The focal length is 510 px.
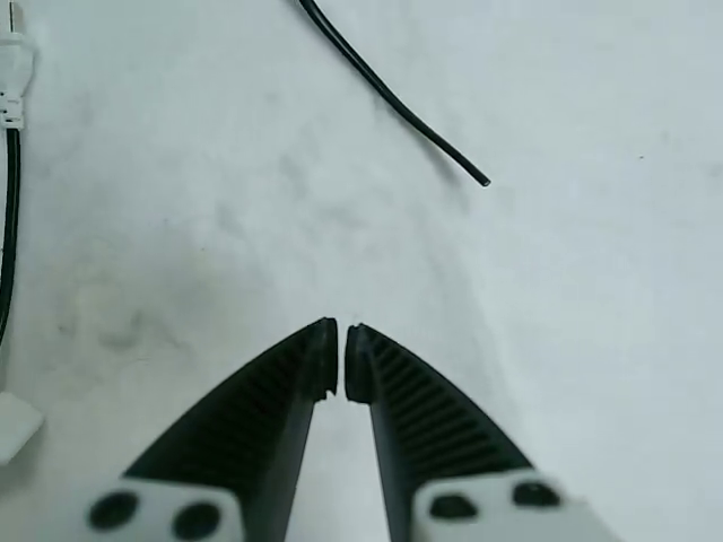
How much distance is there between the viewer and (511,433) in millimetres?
211

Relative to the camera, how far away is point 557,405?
0.21m

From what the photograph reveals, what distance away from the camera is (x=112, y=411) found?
227mm

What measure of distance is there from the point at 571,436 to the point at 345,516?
0.10 meters

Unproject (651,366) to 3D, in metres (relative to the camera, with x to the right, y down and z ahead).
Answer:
(0.118, 0.041, 0.206)

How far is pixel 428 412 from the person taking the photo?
3.96 inches

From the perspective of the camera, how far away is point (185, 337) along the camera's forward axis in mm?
224

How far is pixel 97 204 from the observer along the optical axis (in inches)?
8.82

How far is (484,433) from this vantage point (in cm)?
9.4

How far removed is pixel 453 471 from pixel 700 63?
0.660 ft

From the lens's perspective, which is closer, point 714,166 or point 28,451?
point 714,166

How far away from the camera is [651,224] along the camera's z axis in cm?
20.4

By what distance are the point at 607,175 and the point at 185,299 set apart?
18.2 cm

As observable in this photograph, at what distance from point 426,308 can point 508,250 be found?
0.135ft

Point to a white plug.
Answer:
(12,67)

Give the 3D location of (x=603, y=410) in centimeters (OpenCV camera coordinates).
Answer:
(10.0, 5.9, 20.8)
